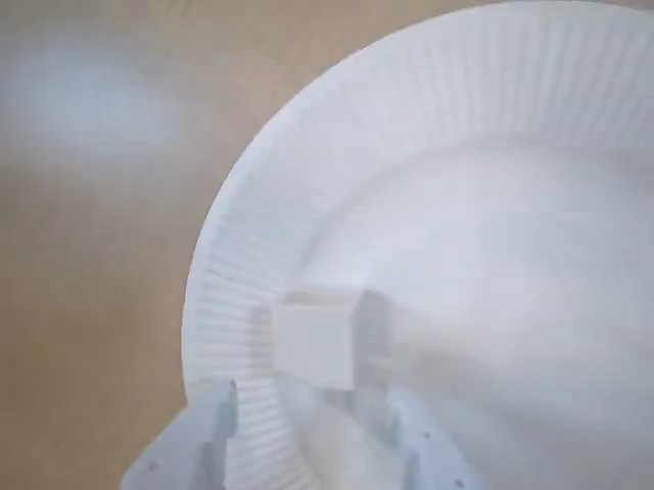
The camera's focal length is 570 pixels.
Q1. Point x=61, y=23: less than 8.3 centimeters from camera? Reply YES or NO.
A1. NO

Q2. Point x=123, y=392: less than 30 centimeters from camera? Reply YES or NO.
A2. YES

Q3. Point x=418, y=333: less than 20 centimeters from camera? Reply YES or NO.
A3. YES

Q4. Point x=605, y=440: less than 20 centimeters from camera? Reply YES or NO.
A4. YES

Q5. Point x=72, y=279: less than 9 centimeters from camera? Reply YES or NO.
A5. NO

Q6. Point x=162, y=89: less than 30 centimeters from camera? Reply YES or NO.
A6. YES

